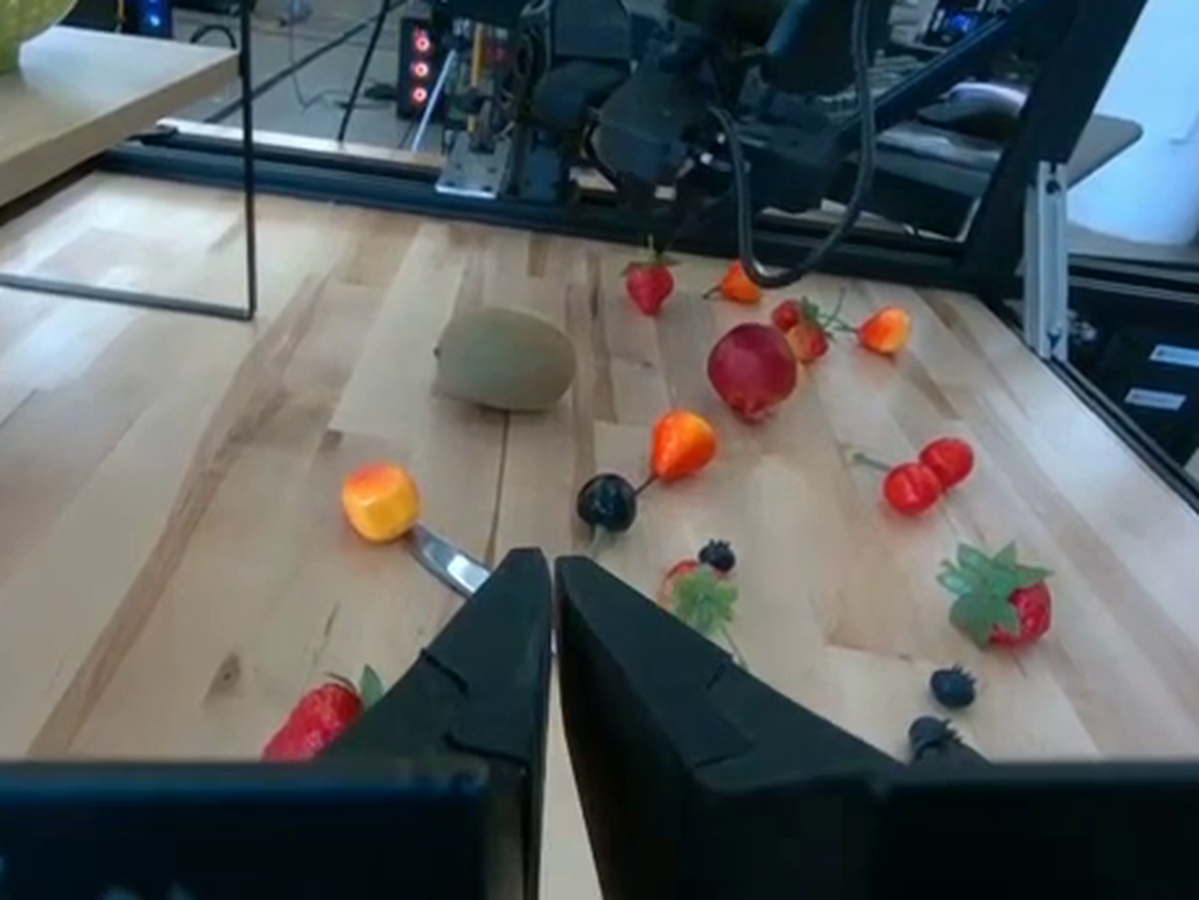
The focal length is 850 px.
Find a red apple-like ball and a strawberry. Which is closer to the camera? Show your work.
Red apple-like ball: pixel (755, 365), depth ≈ 44.9 cm
Strawberry: pixel (1002, 599), depth ≈ 32.6 cm
Depths: 32.6 < 44.9
Closer to the camera: strawberry
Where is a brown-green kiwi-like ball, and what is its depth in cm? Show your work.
Position in the image: (505, 352)
Endpoints: (438, 358), (573, 358)
Size in pixels = 573 − 438 = 135 px
True size ≈ 6.9 cm
Distance from the camera = focal length × true size ÷ size in pixels = 850 × 6.9 ÷ 135 = 43.4 cm
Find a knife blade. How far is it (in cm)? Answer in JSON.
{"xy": [453, 565], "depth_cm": 33.4}
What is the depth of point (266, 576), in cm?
32.2
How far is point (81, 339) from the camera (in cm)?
45.5
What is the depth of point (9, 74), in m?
0.33
